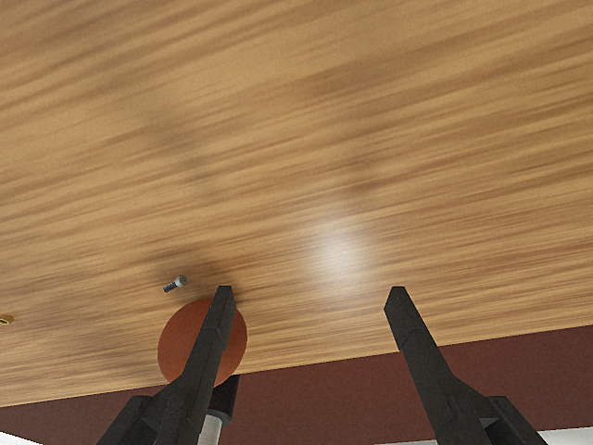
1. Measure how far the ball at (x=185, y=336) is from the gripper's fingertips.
Around 3.9 inches, I'd say.
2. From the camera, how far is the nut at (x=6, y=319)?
Around 8.8 inches.
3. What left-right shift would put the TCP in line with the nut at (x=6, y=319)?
Roughly 11.8 inches left.
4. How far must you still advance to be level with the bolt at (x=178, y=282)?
1.6 inches or so.
